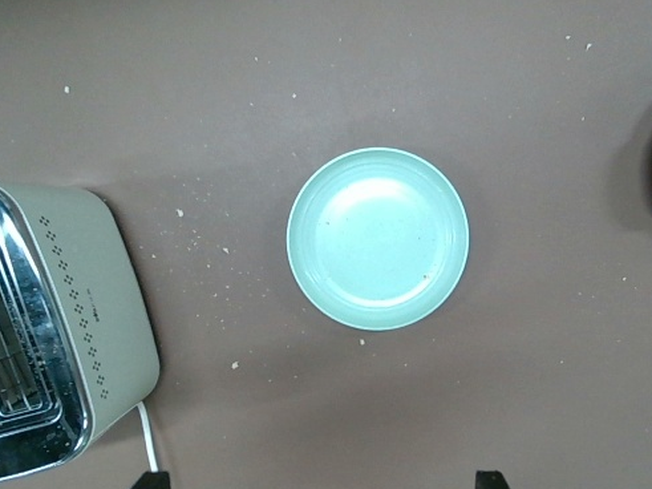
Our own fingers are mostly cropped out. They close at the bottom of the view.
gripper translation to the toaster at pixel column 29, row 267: 24.9 cm left; 5.6 cm up; 24.5 cm forward.
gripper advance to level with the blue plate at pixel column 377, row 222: 42.0 cm.
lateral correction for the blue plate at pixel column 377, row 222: Right.
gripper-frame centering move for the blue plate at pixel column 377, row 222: 3.2 cm right; 9.8 cm up.
